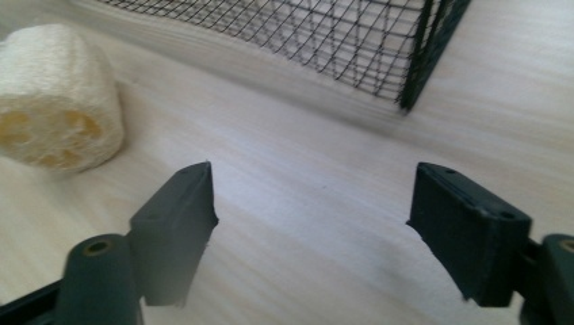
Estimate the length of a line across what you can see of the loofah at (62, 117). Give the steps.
True size ≈ 9.1 cm
Opposite edges: (62, 25), (62, 172)
Size in the image = 172 − 25 = 147 px
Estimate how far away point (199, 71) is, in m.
0.22
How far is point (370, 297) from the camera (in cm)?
12.7
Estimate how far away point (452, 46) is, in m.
0.19
